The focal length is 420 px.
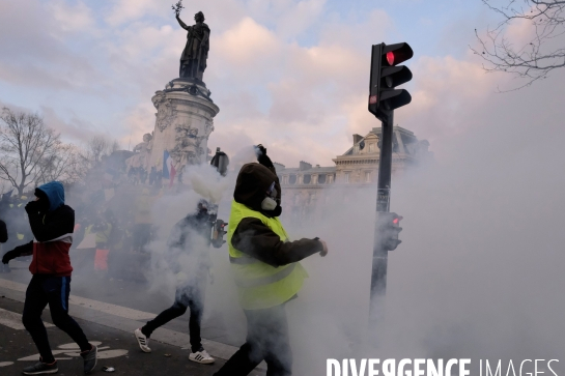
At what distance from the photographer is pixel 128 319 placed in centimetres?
522

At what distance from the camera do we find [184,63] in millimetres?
17578

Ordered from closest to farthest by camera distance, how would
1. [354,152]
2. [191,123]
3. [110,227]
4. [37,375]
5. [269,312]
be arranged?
[269,312], [37,375], [110,227], [191,123], [354,152]

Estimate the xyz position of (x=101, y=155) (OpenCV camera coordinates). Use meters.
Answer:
(-16.94, -3.01, 39.08)

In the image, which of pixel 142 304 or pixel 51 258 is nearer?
pixel 51 258

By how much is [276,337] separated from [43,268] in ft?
6.97

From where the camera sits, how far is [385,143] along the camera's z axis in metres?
3.79

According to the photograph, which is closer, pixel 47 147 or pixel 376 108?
pixel 376 108

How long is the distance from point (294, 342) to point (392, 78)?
2449 mm

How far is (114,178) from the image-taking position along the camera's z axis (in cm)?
1706

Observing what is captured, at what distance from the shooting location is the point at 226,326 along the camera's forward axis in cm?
486

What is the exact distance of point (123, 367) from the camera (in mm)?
3581

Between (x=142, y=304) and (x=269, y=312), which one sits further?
(x=142, y=304)

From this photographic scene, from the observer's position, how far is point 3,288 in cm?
689

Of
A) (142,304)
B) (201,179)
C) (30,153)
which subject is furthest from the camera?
(30,153)

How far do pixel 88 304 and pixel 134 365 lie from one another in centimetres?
279

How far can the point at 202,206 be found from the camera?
4.40m

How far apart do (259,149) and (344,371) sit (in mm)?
1927

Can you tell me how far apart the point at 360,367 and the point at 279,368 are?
101 centimetres

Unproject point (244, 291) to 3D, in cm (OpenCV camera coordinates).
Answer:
(-23, 62, 250)

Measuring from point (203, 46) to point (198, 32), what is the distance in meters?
0.63

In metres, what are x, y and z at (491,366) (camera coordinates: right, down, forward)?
(1.86, 1.59, 3.72)

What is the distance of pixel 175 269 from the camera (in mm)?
4279
